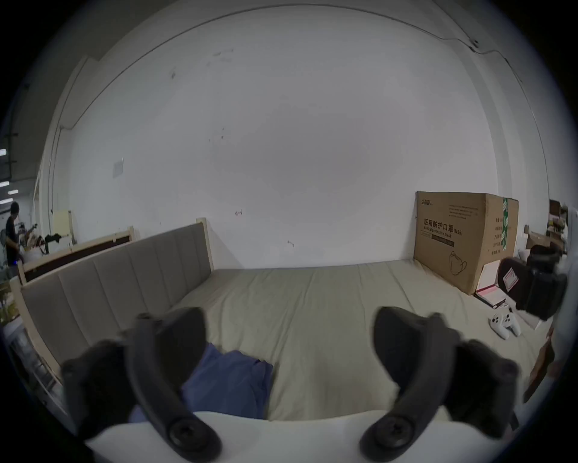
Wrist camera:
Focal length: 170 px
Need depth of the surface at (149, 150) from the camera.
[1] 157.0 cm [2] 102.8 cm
[2]
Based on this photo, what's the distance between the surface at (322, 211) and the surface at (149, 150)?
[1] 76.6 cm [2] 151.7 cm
[2]
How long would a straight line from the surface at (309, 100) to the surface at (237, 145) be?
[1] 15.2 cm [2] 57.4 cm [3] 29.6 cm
[2]
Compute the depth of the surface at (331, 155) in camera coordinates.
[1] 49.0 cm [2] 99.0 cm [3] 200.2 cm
[2]
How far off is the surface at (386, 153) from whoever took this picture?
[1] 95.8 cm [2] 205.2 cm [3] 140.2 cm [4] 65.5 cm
[1]
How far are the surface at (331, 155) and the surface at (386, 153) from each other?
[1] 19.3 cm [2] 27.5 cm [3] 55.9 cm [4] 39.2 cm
[4]
